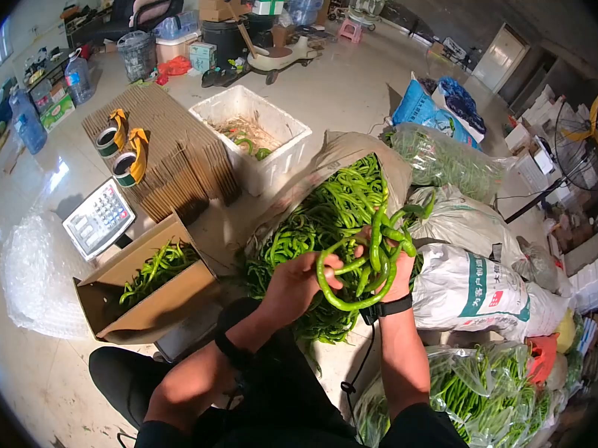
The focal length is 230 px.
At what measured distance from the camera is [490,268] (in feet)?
2.345

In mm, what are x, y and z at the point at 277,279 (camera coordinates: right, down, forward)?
(-30, 79, 319)

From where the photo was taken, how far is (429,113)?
4.243 ft

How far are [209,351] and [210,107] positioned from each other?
3.584ft

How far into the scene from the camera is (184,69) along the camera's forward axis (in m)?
1.314

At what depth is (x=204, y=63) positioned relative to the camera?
1318mm

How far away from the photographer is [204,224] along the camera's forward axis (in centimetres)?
91.9

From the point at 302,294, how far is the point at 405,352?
231mm

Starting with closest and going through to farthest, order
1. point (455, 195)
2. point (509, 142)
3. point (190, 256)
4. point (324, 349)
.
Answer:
point (190, 256) < point (324, 349) < point (455, 195) < point (509, 142)

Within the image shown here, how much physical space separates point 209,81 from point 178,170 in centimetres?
112.1

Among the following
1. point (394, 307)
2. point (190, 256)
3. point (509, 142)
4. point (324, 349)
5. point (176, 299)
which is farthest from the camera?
point (509, 142)

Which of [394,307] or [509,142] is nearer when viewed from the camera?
[394,307]

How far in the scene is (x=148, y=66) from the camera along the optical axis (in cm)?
122.8

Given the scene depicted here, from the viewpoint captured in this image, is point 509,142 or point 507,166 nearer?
point 507,166

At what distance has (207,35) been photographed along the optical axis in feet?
4.089

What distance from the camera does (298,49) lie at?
56.27 inches

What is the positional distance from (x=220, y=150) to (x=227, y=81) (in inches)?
42.07

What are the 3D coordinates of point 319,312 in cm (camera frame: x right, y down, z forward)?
(6.7, 29.3, 72.0)

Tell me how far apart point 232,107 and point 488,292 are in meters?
1.560

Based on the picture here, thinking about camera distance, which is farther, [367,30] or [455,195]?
[367,30]

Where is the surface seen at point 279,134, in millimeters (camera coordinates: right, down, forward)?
(-102, -461, 1125)

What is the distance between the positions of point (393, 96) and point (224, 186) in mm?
1797

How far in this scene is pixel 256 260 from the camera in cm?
83.7
